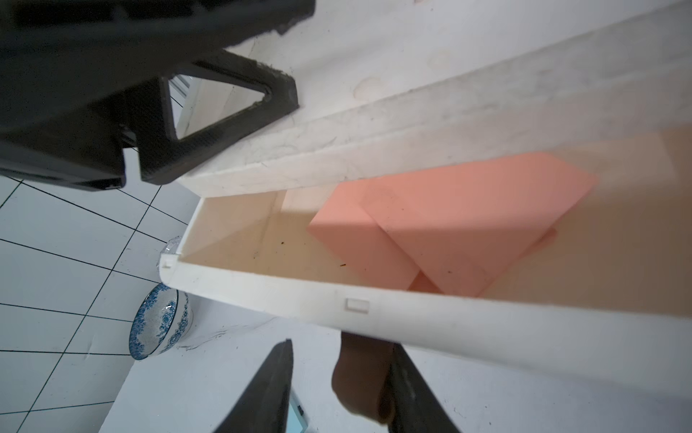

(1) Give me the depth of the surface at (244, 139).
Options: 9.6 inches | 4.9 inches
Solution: 4.9 inches
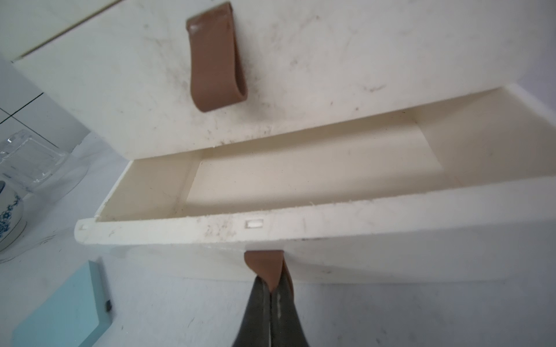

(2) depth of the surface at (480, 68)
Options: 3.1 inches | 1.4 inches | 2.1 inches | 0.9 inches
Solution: 3.1 inches
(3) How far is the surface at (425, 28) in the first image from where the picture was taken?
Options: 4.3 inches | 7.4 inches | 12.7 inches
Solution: 4.3 inches
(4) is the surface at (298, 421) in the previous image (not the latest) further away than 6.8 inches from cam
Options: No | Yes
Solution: Yes
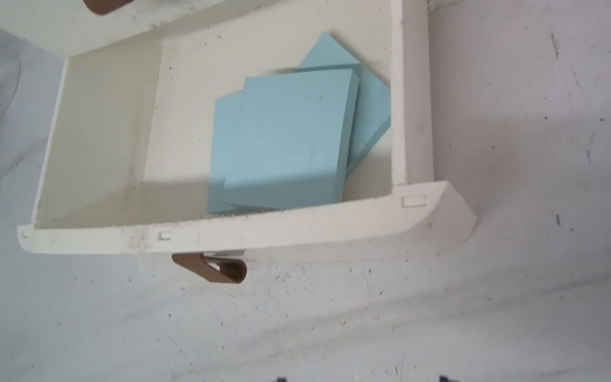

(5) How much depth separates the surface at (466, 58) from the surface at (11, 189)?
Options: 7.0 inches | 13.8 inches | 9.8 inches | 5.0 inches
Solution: 9.8 inches
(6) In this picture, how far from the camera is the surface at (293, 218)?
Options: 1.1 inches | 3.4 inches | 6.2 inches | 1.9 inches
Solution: 6.2 inches
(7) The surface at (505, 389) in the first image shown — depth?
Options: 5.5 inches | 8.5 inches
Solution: 8.5 inches
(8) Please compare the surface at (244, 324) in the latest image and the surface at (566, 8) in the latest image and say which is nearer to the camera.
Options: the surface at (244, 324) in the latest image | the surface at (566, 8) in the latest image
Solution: the surface at (566, 8) in the latest image
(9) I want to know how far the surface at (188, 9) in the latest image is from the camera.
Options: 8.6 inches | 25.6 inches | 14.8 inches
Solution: 8.6 inches
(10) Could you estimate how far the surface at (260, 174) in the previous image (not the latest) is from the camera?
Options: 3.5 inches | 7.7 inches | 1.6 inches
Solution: 7.7 inches
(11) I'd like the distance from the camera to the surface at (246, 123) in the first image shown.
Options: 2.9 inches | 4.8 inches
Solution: 4.8 inches
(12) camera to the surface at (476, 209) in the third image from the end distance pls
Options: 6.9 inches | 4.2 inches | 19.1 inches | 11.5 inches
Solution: 4.2 inches
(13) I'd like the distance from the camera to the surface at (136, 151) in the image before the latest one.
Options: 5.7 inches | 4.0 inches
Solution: 5.7 inches
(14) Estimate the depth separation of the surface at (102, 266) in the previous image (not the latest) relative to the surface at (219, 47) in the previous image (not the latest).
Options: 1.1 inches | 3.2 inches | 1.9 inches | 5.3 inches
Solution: 5.3 inches
